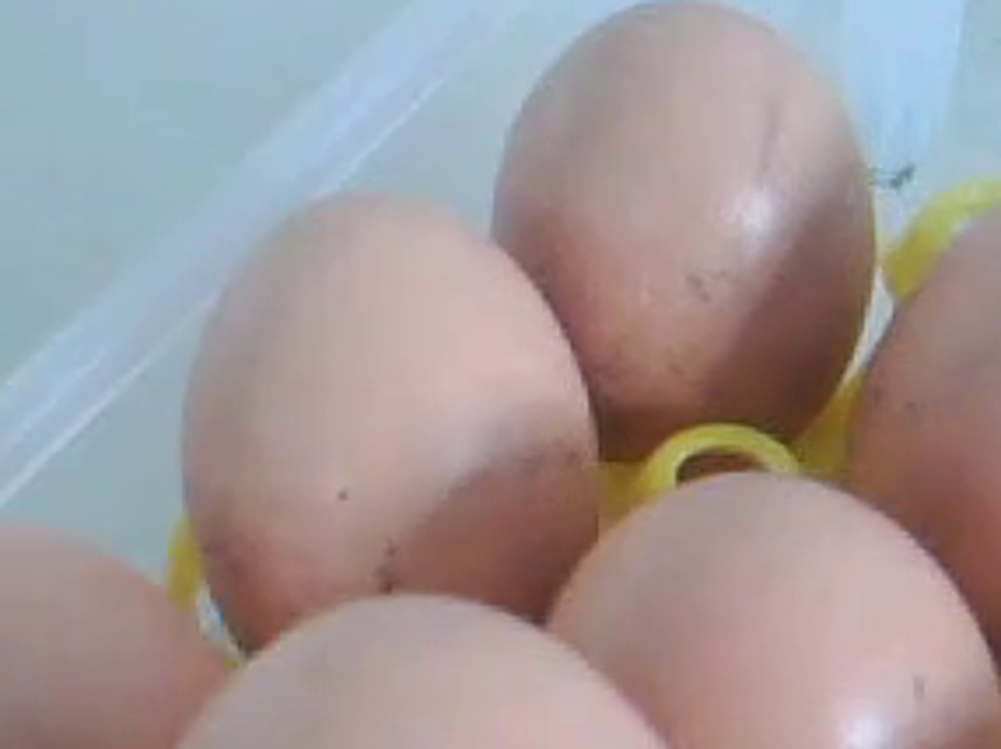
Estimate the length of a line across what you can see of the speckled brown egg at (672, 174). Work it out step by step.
Actual size ≈ 4.8 cm
Edges: (600, 26), (798, 428)
Apparent size = sqrt((798 - 600)^2 + (428 - 26)^2) = 448 px
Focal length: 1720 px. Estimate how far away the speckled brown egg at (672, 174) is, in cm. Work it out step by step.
Distance = focal length * actual size / apparent size = 1720 * 4.8 / 448 = 18.4 cm
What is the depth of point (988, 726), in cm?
13.5
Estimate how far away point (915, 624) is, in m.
0.134
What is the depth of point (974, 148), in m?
0.262
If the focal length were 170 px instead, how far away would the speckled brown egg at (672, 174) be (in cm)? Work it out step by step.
Distance = focal length * actual size / apparent size = 170 * 4.8 / 448 = 1.8 cm
